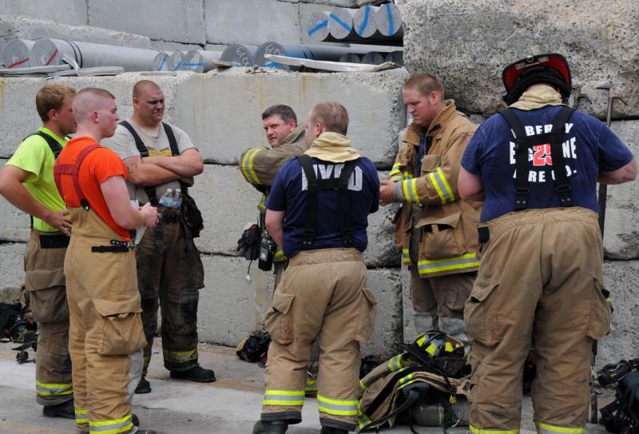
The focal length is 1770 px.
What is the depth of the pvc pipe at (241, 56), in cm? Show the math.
Opposite edges: (219, 58), (254, 62)
Actual size ≈ 29.5 cm
Apparent size = √((254 − 219)² + (62 − 58)²) = 35 px
Depth = focal length × actual size / apparent size = 1770 × 29.5 / 35 = 1491.9 cm
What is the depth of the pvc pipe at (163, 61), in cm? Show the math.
Opposite edges: (162, 51), (162, 71)
Actual size ≈ 17.6 cm
Apparent size = 71 − 51 = 20 px
Depth = focal length × actual size / apparent size = 1770 × 17.6 / 20 = 1557.6 cm
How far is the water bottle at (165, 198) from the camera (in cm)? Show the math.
Opposite edges: (168, 188), (168, 206)
Actual size ≈ 11.5 cm
Apparent size = 206 − 188 = 18 px
Depth = focal length × actual size / apparent size = 1770 × 11.5 / 18 = 1130.8 cm
